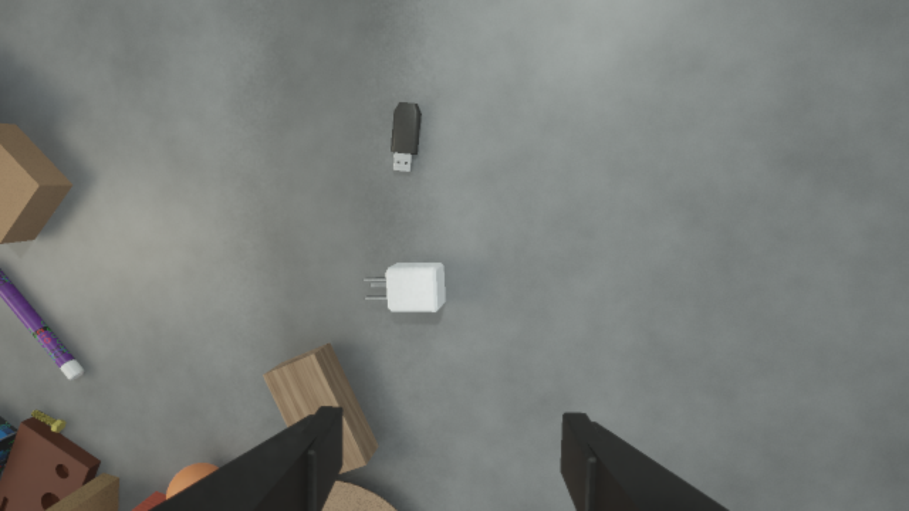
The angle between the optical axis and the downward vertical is 14 degrees.
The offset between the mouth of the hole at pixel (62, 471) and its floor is 0.6 centimeters.
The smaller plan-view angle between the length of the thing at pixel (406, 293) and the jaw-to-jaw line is 4 degrees.
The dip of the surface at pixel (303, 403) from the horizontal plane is 0 degrees.
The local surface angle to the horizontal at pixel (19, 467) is 0 degrees.
